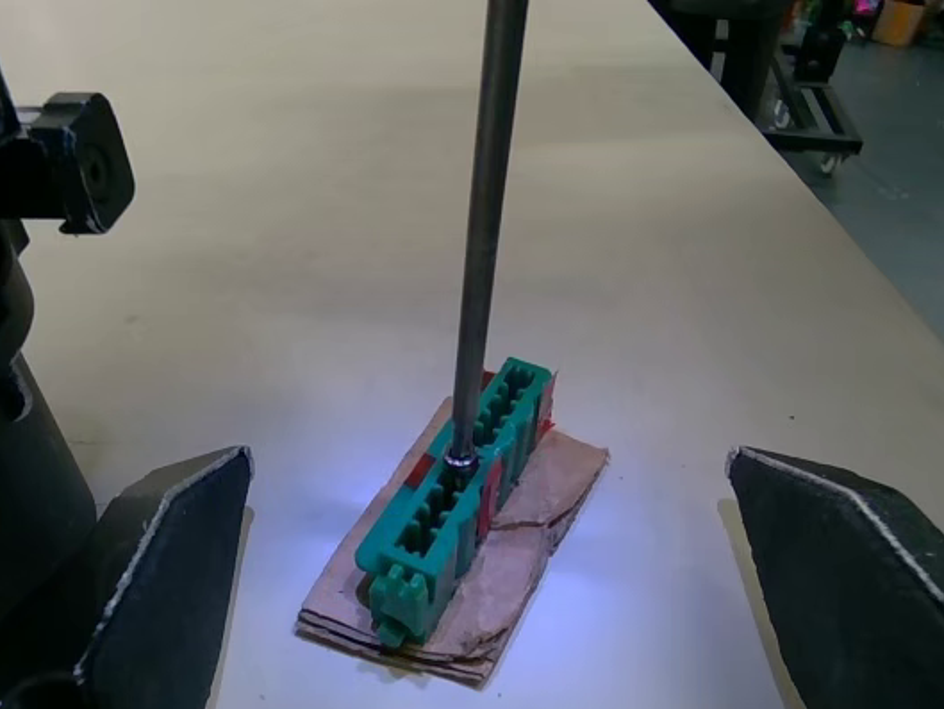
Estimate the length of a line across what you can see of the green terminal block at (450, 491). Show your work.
Physical span ≈ 4.7 cm
Opposite edges: (375, 623), (525, 363)
Span in pixels = √((525 - 375)² + (623 - 363)²) = 300 px
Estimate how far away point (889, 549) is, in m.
0.07
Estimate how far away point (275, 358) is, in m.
0.14
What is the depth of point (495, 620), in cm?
9.6
